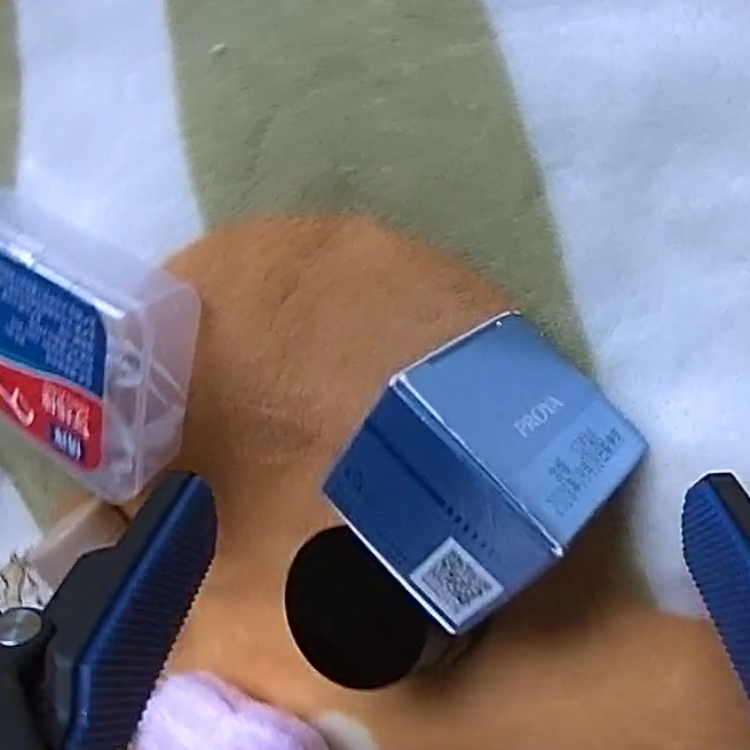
Query: Jaw opening for the blue box near (490, 449)? (Unit: cm) A rough figure will do. Answer in JSON.
Result: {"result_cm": 5}
Query: What distance separates the blue box near (490, 449) from the camera? (Unit: cm) A rough figure will do. Answer in JSON.
Result: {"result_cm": 10}
